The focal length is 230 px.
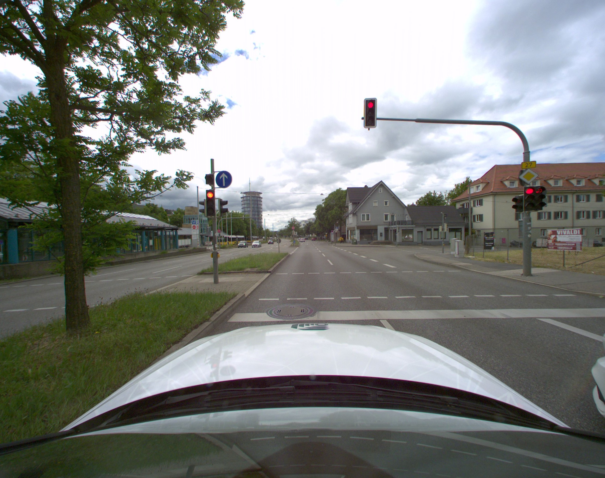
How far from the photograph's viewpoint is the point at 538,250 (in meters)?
15.8

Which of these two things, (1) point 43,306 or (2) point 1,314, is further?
(1) point 43,306

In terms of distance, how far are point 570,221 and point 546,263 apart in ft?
152

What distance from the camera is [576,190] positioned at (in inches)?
1529

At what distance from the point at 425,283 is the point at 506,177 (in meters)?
47.4

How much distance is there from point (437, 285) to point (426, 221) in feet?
121

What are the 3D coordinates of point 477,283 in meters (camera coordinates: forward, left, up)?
(7.27, -5.48, -1.46)

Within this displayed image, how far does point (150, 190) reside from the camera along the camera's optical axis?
3.55m

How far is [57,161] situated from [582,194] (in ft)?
209

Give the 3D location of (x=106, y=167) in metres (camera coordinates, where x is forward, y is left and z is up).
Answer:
(3.25, 2.87, 0.99)

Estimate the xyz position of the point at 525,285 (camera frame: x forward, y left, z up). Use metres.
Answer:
(7.00, -6.78, -1.47)

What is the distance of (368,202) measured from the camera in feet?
143

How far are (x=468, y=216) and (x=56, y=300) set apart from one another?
185 feet

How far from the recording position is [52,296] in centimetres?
694

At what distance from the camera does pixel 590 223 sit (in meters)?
39.6

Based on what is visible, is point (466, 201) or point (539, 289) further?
point (466, 201)

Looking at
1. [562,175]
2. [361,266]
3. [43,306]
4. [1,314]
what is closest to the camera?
[1,314]

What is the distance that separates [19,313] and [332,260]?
1286cm

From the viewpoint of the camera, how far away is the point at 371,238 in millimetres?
43946

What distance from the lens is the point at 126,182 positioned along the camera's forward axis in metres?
3.84

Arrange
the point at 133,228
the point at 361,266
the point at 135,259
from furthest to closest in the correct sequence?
1. the point at 135,259
2. the point at 361,266
3. the point at 133,228

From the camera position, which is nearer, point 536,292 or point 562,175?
point 536,292

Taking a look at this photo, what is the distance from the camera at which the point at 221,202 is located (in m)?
7.73
